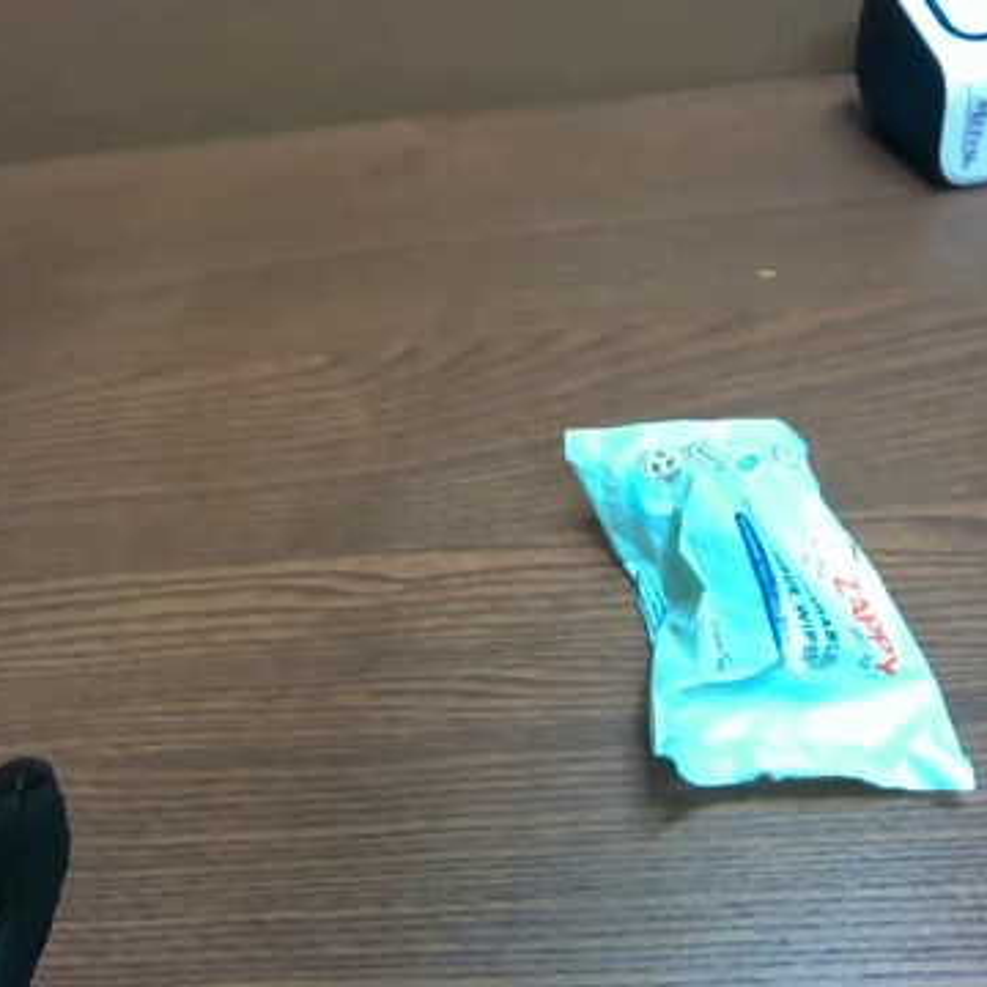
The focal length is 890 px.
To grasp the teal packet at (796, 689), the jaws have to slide right.
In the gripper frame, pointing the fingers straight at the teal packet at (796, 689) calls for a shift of 0.074 meters right and 0.077 meters down.
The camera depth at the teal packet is 0.234 meters.
